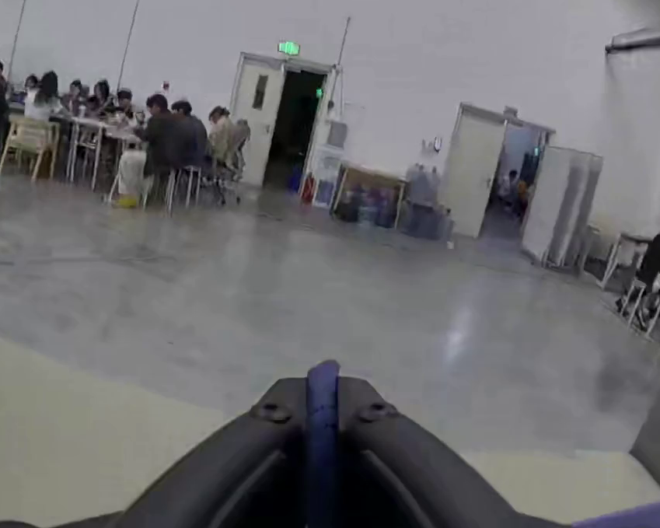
The depth at the spot at pixel [179, 105] is 454 centimetres.
Of the spot at pixel [111, 215] and the spot at pixel [248, 319], the camera is closer to the spot at pixel [248, 319].
The depth of the spot at pixel [288, 152] is 701 centimetres.
The distance between the lens and the spot at pixel [242, 354] is 231 centimetres.
A straight line from the spot at pixel [288, 152] to the spot at pixel [111, 215] would be 374 centimetres long.
Looking through the camera, the spot at pixel [295, 109] is about 671 centimetres away.
